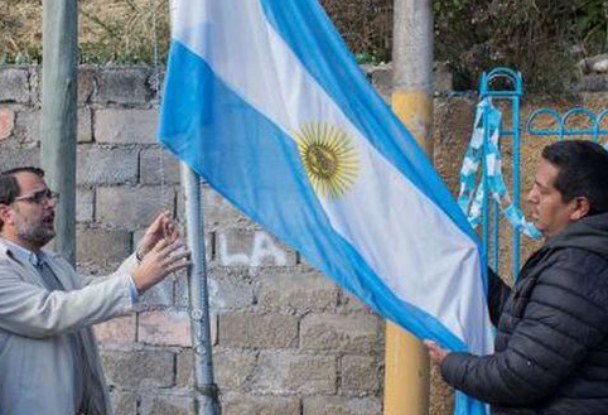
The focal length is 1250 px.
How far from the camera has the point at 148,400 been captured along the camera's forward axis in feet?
20.3

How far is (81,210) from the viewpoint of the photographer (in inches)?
247

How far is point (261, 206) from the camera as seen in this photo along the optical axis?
3.74 m

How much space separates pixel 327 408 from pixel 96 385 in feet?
6.92

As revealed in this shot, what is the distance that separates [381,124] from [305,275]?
2.33m

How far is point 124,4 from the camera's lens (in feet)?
36.7

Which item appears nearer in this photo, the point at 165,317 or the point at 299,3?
the point at 299,3

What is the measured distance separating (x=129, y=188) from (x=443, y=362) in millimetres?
2999

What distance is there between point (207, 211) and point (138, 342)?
0.74 meters

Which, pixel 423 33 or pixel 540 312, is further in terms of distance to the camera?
pixel 423 33

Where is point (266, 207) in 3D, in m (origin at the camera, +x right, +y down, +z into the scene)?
(-0.11, 0.00, 3.74)

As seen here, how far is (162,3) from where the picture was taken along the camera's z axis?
10728 mm

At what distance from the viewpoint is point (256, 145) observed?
149 inches

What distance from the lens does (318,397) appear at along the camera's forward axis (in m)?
6.16

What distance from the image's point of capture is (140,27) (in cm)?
1034

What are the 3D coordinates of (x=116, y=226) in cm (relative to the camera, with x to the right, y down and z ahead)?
(-94, 9, 626)

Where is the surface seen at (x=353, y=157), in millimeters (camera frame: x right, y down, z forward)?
(150, -152, 3842)

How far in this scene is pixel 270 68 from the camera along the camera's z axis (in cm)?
385

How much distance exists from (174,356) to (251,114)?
8.70 feet

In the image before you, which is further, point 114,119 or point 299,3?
point 114,119

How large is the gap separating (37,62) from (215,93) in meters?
2.92
